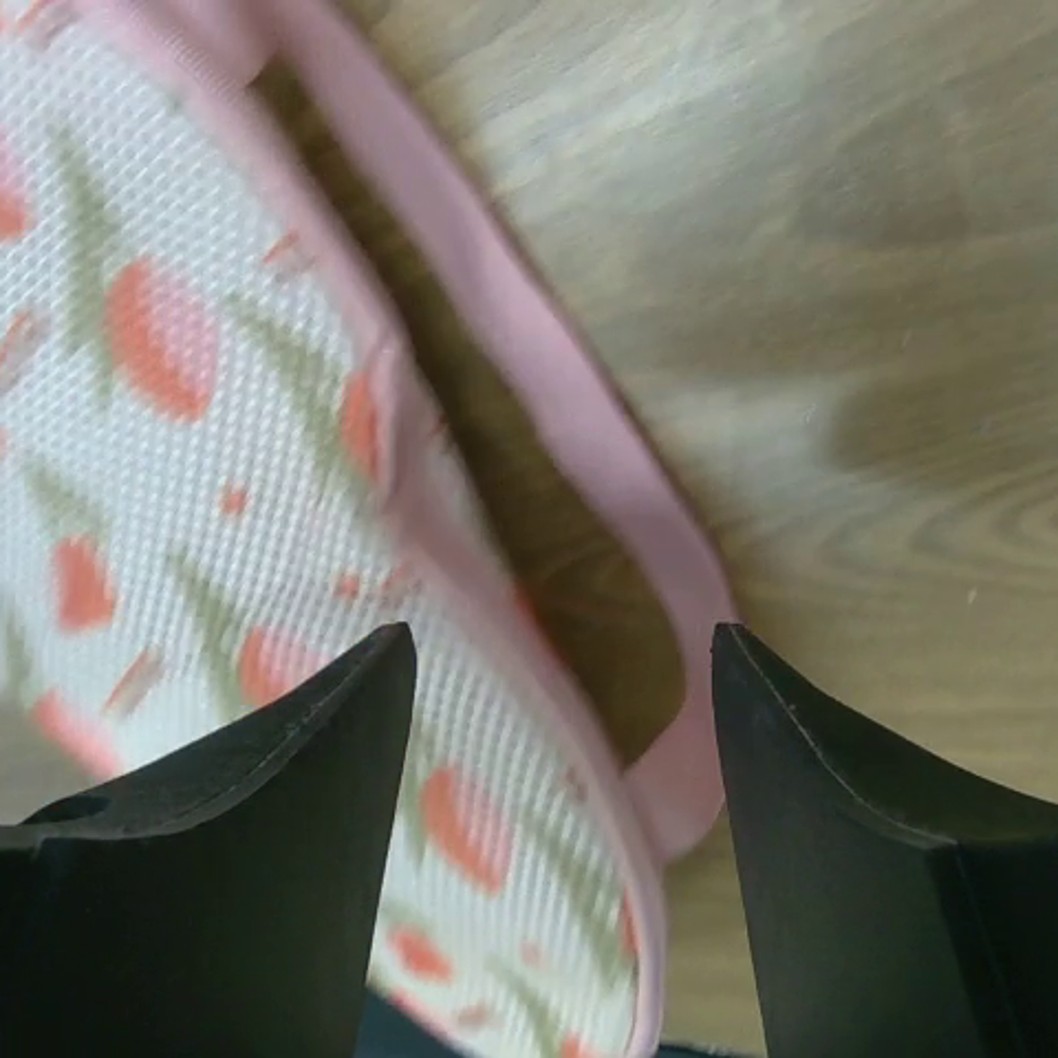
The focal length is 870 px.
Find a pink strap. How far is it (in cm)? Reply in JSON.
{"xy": [380, 126], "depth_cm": 18.4}
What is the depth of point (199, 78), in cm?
14.7
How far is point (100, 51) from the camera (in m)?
0.145
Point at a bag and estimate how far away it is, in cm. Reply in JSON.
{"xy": [179, 474], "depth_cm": 17.2}
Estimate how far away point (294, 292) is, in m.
0.156
